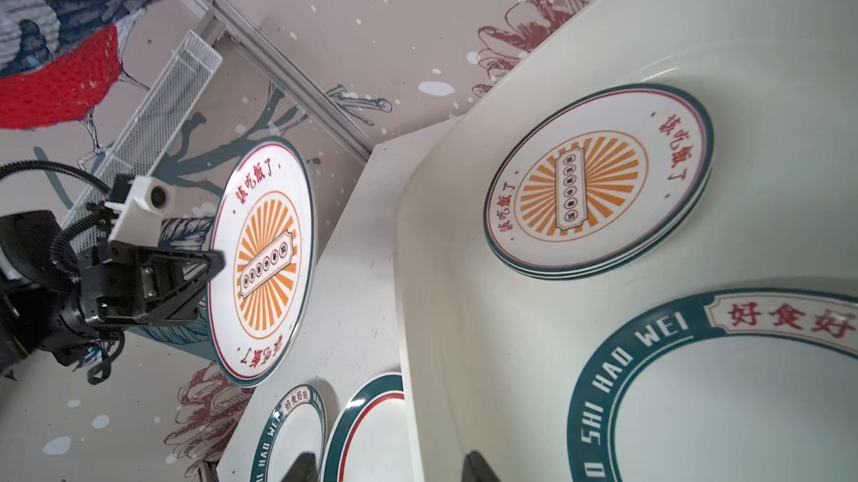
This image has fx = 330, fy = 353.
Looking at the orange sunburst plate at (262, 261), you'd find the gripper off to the right in this shot.
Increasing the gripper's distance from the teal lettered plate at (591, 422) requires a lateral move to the left.
